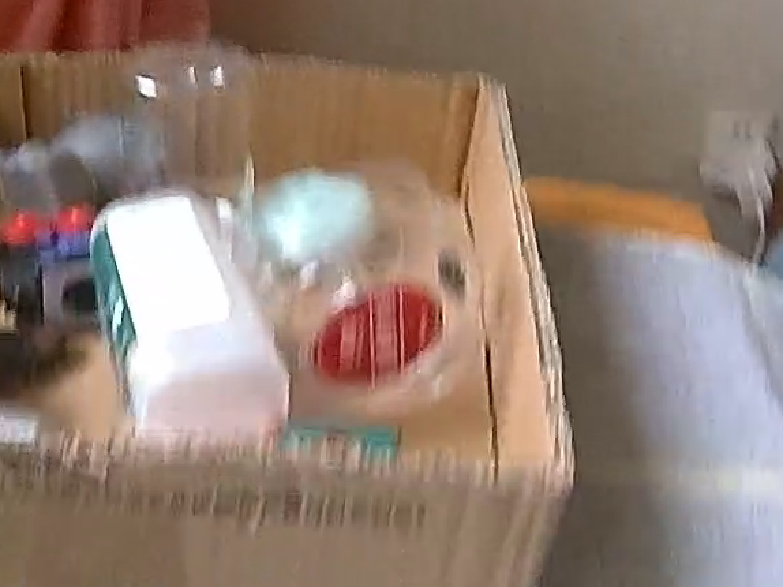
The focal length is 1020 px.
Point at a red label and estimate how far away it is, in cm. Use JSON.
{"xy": [377, 336], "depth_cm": 31.9}
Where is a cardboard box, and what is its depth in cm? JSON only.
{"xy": [81, 522], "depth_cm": 25.8}
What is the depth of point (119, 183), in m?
0.39
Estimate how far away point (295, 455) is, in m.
0.24
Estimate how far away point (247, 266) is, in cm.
29.6
